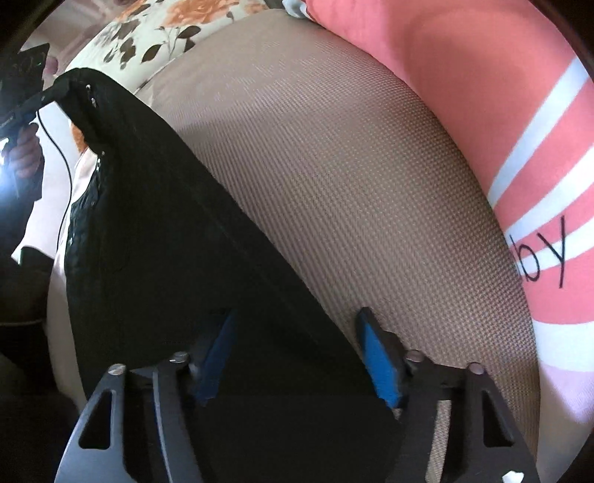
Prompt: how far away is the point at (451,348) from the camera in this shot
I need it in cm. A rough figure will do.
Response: 10 centimetres

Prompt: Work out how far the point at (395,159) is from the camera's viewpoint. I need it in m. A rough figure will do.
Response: 0.13 metres

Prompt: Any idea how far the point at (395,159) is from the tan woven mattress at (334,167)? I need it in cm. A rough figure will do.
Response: 4 centimetres

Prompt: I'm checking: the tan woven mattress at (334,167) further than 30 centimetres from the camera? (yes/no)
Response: No

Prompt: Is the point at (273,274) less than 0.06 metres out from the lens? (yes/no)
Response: No

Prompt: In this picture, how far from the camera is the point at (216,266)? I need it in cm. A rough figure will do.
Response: 15 centimetres

